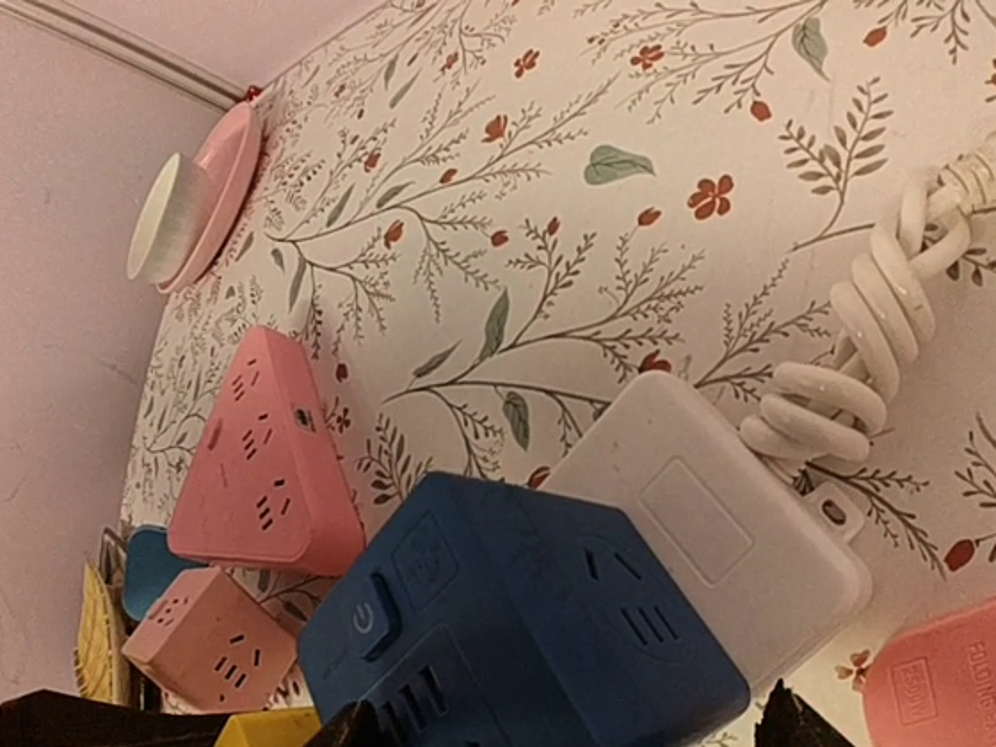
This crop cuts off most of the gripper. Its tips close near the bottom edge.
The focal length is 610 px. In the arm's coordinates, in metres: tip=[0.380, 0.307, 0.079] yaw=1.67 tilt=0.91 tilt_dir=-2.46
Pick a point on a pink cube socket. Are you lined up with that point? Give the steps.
Pink cube socket: at (208, 644)
Going straight down, the gripper lands at: (573, 733)
Gap right in the image ≈ -0.213 m
Gap up in the image ≈ -0.005 m (as if seen from straight overhead; perspective puts the point's pixel above the landing spot)
Image right, in the arm's axes = (cos(yaw), sin(yaw)) = (cos(1.67), sin(1.67)) = (-0.099, 0.995)
Image up, in the arm's axes = (-sin(yaw), cos(yaw)) = (-0.995, -0.099)
Move = gap right · image right + gap up · image up = -0.213 · (-0.099, 0.995) + (-0.005) · (-0.995, -0.099) = (0.026, -0.211) m
Target = tip + move = (0.380, 0.307) + (0.026, -0.211) = (0.406, 0.096) m
Length of the move = √(0.026² + (-0.211)²) = 0.213 m
Lined up (within 0.02 m)? 0.213 ≥ 0.02, so no
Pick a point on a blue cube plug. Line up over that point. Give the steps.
Blue cube plug: at (516, 635)
Going straight down, the gripper lands at: (573, 733)
Gap right in the image ≈ 0.003 m
Gap up in the image ≈ 0.018 m
Image right, in the arm's axes = (cos(yaw), sin(yaw)) = (cos(1.67), sin(1.67)) = (-0.099, 0.995)
Image up, in the arm's axes = (-sin(yaw), cos(yaw)) = (-0.995, -0.099)
Move = gap right · image right + gap up · image up = 0.003 · (-0.099, 0.995) + 0.018 · (-0.995, -0.099) = (-0.018, 0.001) m
Target = tip + move = (0.380, 0.307) + (-0.018, 0.001) = (0.362, 0.308) m
Length of the move = √((-0.018)² + 0.001²) = 0.018 m
Lined up before the move (within 0.02 m)? 0.018 < 0.02, so yes
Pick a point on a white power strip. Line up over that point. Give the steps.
White power strip: at (762, 568)
Going straight down, the gripper lands at: (573, 733)
Gap right in the image ≈ 0.026 m
Gap up in the image ≈ 0.027 m
Image right, in the arm's axes = (cos(yaw), sin(yaw)) = (cos(1.67), sin(1.67)) = (-0.099, 0.995)
Image up, in the arm's axes = (-sin(yaw), cos(yaw)) = (-0.995, -0.099)
Move = gap right · image right + gap up · image up = 0.026 · (-0.099, 0.995) + 0.027 · (-0.995, -0.099) = (-0.029, 0.023) m
Target = tip + move = (0.380, 0.307) + (-0.029, 0.023) = (0.351, 0.330) m
Length of the move = √((-0.029)² + 0.023²) = 0.037 m
Lined up before the move (within 0.02 m)? 0.037 ≥ 0.02, so no
